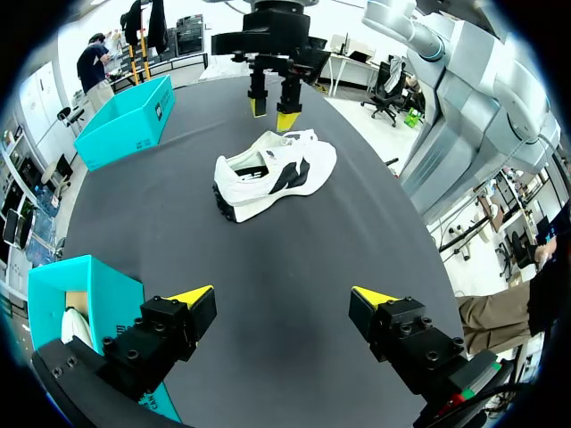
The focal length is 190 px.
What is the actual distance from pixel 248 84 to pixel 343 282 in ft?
2.990

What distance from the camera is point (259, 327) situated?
0.254 meters

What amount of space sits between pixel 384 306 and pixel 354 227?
30.6 centimetres

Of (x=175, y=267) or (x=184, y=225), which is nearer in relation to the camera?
(x=175, y=267)

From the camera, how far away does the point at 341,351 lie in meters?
0.243

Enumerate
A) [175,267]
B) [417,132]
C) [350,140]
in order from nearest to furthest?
[175,267], [350,140], [417,132]

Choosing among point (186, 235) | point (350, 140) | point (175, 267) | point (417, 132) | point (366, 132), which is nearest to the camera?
point (175, 267)

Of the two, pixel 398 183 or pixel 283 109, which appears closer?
pixel 283 109

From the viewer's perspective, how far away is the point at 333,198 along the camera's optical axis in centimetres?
40.1

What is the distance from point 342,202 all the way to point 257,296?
0.261 metres

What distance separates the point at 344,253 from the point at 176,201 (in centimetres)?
35.6

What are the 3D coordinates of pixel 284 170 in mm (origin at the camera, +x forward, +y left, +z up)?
(321, 0, 83)

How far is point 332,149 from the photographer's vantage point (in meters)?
0.412

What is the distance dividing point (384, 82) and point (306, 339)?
306.8cm

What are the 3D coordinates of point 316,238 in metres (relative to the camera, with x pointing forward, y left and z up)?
(0.346, -0.060, -0.037)

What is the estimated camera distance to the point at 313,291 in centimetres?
29.4

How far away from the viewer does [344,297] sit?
0.963 ft

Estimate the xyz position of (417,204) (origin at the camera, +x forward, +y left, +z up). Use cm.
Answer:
(69.5, -60.0, 6.3)

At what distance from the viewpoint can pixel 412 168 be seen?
663 millimetres

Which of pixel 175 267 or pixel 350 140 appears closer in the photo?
pixel 175 267

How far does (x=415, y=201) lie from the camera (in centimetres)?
69.1

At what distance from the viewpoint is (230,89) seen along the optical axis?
2.222 ft

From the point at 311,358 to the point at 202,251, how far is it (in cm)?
25.7
